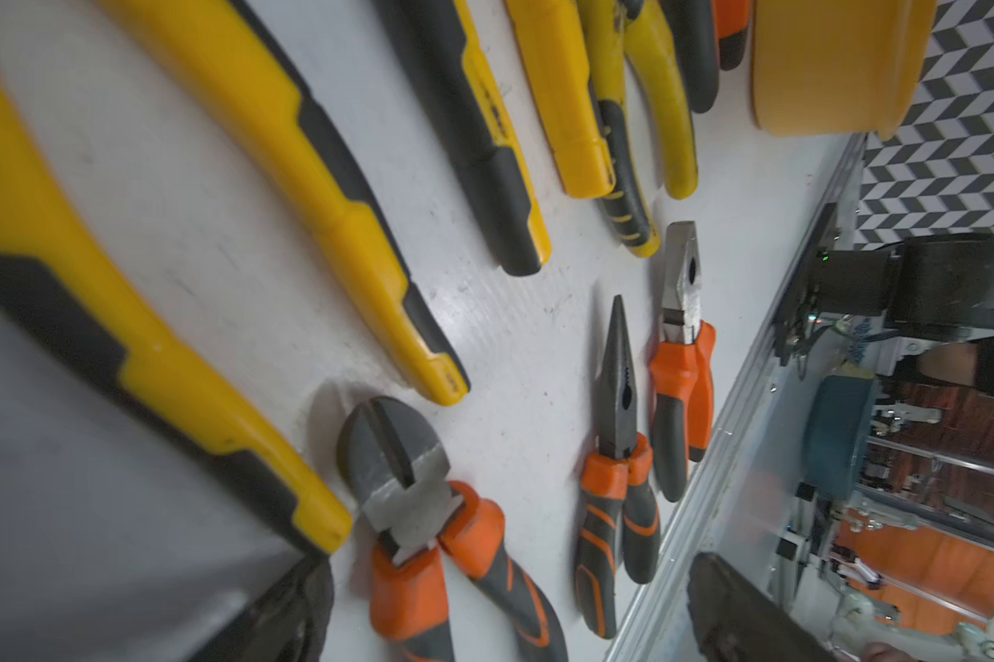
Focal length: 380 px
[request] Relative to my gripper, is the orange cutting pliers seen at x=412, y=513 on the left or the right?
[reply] For the orange cutting pliers seen at x=412, y=513, it's left.
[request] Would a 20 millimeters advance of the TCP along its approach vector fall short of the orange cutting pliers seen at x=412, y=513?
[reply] No.
